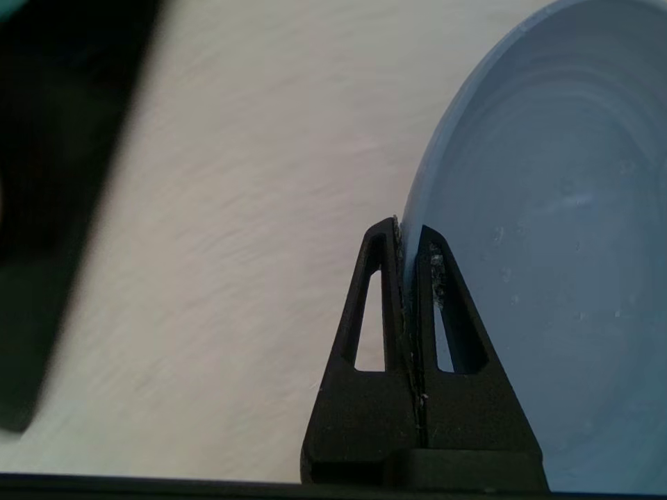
The picture puts the grey-blue plate at (597, 263) at a depth of 183 mm.
Comparing how far the surface at (430, 114) and the surface at (620, 367) are from the camera, the farther is the surface at (430, 114).
From where the picture was taken, the surface at (624, 412) is about 188 mm away.
The camera sees the surface at (243, 189) at a depth of 245 mm.
The surface at (153, 104) and the grey-blue plate at (597, 263) sit about 221 mm from each other.
The camera's distance to the surface at (310, 366) comes out to 269 mm.
The vector from the surface at (310, 366) to the surface at (243, 189) has a length of 109 mm.
A string stretched from the surface at (430, 114) to the surface at (624, 412) would measure 168 mm.
